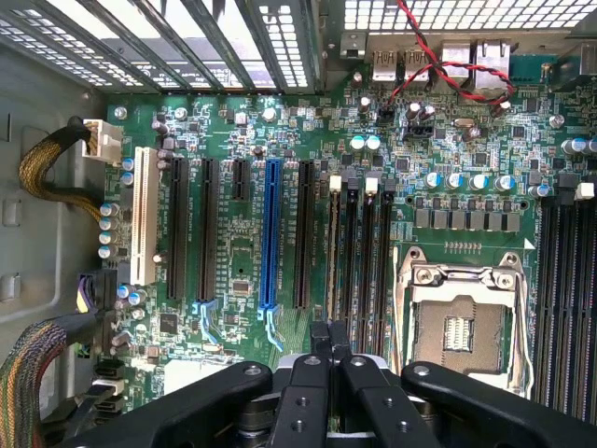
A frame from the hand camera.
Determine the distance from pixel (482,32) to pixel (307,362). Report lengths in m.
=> Somewhere around 0.180 m.
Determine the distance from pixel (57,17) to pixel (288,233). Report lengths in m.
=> Somewhere around 0.152 m.
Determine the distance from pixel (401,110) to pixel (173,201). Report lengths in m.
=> Somewhere around 0.150 m.
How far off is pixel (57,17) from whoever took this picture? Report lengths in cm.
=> It's 14.9 cm away.
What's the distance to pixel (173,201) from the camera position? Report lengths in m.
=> Looks like 0.230 m.
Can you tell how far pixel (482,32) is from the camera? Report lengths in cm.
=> It's about 18.2 cm away.
